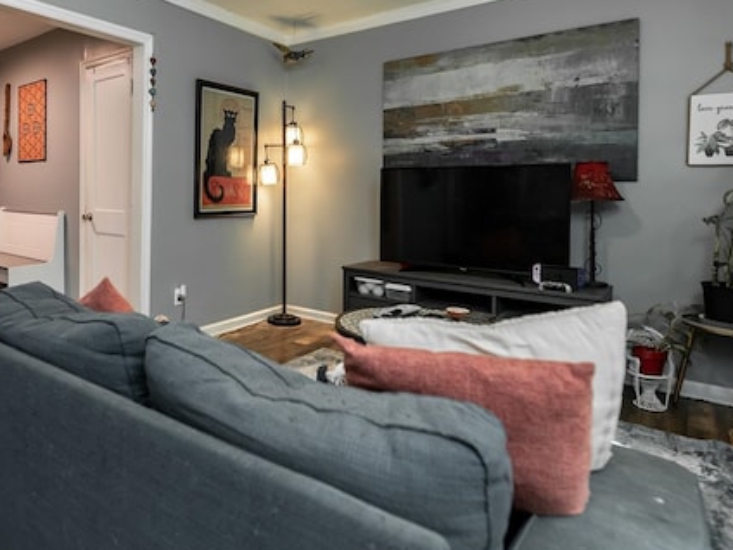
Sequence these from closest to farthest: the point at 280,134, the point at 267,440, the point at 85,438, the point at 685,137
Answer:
1. the point at 267,440
2. the point at 85,438
3. the point at 685,137
4. the point at 280,134

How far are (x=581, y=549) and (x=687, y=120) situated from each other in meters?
2.95

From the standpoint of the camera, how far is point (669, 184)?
323 cm

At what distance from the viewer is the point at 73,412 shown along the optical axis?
1093 millimetres

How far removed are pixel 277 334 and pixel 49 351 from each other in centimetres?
296

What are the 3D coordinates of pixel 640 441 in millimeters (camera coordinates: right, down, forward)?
(1221, 746, 2615)

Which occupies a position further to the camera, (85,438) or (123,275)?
(123,275)

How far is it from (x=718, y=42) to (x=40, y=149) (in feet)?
16.3

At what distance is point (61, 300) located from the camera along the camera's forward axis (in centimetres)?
158

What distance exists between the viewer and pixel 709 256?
316 cm

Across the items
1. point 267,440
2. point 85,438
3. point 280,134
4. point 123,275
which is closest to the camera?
point 267,440

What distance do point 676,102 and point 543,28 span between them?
92cm

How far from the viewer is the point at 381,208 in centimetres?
401

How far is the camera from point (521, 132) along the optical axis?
363 centimetres

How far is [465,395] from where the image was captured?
0.97 meters

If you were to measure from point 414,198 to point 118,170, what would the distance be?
7.26 feet

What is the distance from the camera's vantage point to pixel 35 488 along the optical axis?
1206 mm

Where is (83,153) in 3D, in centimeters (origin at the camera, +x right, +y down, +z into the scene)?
(-226, -97, 411)

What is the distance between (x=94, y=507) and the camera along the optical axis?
1.05 m

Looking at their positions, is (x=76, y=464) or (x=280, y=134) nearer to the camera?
(x=76, y=464)

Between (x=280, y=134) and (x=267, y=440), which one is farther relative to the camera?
(x=280, y=134)

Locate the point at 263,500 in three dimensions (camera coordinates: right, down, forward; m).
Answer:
(-0.15, 0.32, 0.78)

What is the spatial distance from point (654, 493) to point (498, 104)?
302cm
